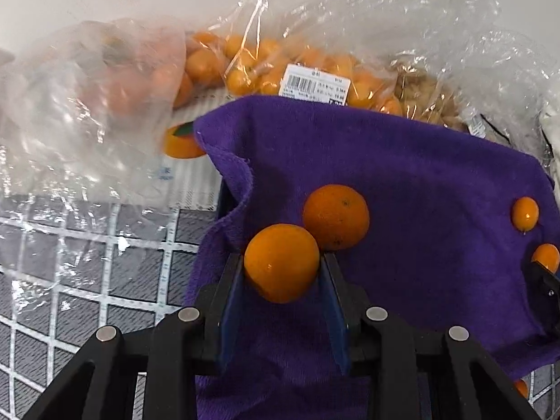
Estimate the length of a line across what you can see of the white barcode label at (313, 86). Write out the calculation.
Actual span ≈ 5.5 cm
Edge pixels: (283, 79), (347, 94)
Apparent span = sqrt((347 - 283)^2 + (94 - 79)^2) = 66 px
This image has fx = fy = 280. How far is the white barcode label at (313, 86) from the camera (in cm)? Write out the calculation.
Depth = focal length * actual span / apparent span = 280 * 5.5 / 66 = 23.3 cm
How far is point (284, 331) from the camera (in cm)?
14.2
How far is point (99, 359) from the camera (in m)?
0.05
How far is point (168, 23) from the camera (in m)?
0.24
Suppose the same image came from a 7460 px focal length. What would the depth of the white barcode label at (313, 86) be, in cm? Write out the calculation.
Depth = focal length * actual span / apparent span = 7460 * 5.5 / 66 = 621.7 cm
